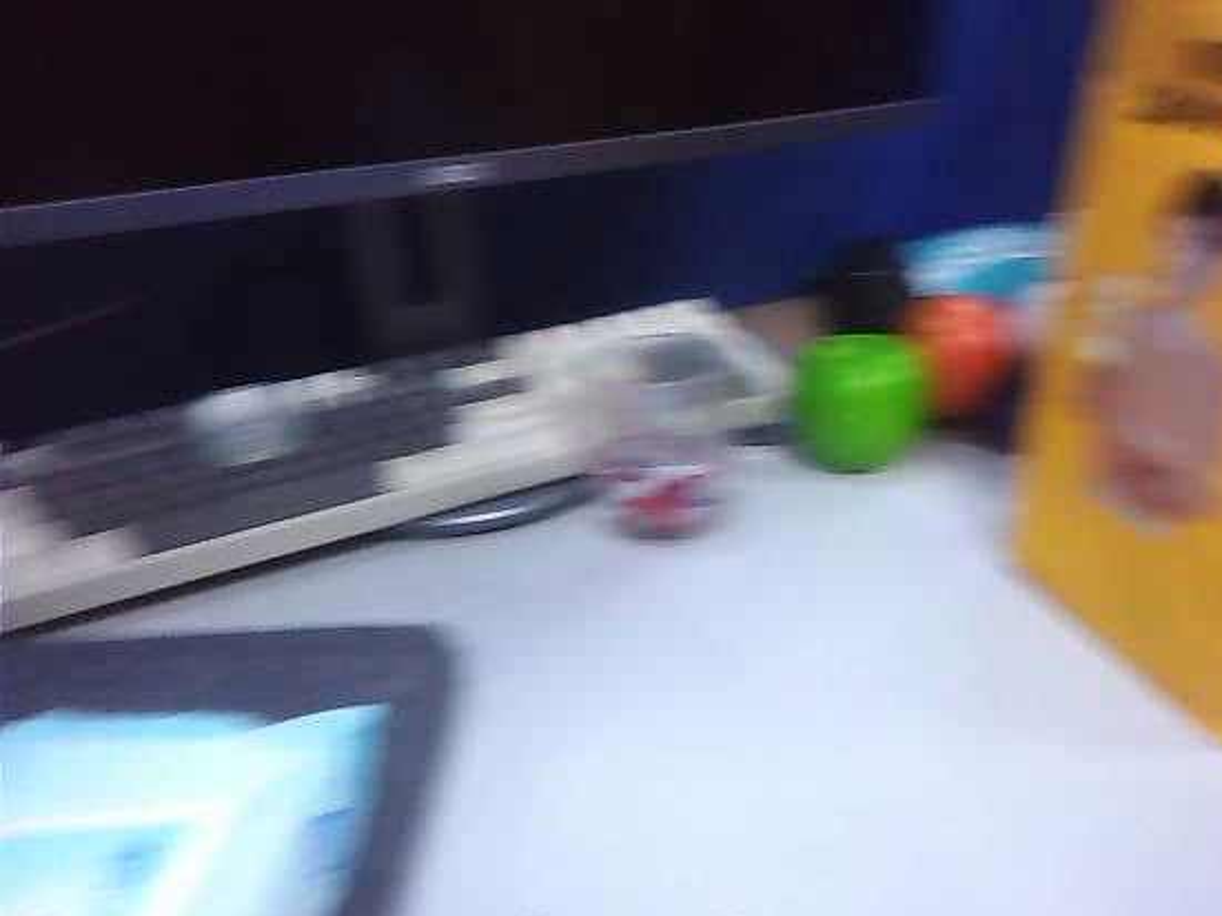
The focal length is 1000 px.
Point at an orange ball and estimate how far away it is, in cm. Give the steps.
Location: (959, 331)
Endpoints: (958, 296), (958, 415)
Size in pixels = 415 - 296 = 119 px
Physical size: about 7.2 cm
Distance = focal length * physical size / size in pixels = 1000 * 7.2 / 119 = 60.5 cm
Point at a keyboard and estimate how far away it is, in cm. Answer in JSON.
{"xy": [120, 509], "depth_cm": 49.1}
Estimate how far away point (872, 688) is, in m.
0.41
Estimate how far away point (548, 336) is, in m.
0.65
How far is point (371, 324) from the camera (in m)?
0.61
